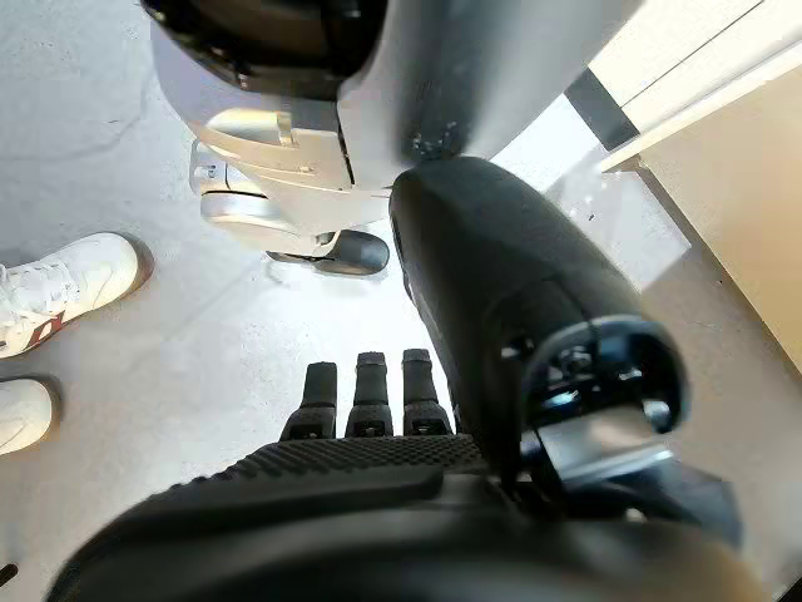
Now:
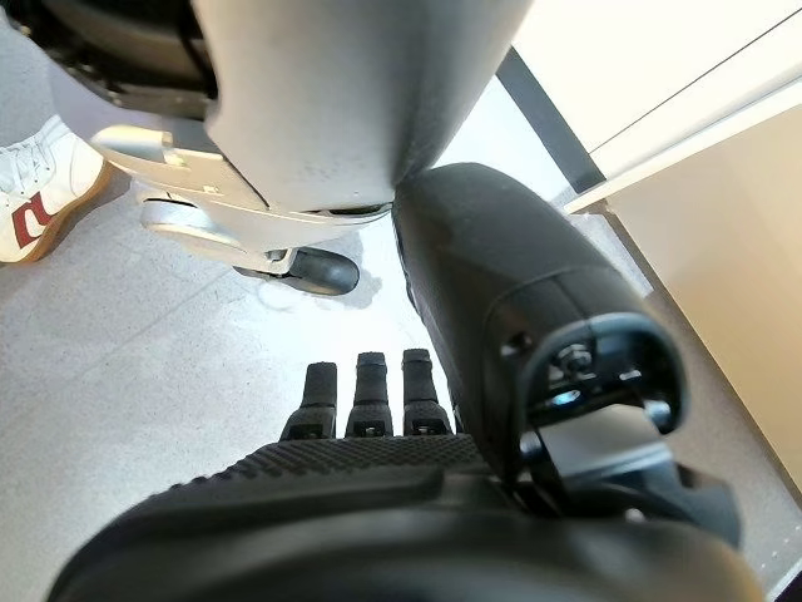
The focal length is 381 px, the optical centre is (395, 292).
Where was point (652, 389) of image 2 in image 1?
on the gripper
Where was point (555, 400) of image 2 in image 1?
on the gripper
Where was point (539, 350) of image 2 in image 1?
on the gripper
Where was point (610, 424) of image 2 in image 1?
on the gripper
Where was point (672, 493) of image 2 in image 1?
on the gripper
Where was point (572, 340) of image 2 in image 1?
on the gripper
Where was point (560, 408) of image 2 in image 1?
on the gripper
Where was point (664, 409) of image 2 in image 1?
on the gripper
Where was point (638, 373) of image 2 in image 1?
on the gripper
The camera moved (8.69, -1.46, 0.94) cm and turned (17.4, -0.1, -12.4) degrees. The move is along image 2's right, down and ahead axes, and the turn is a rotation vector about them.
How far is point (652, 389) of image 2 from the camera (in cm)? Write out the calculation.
In image 1: it moves with the camera, so can't triangulate
Estimated depth ≈ 5.2 cm
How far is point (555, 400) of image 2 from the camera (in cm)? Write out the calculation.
In image 1: it moves with the camera, so can't triangulate
Estimated depth ≈ 5.1 cm
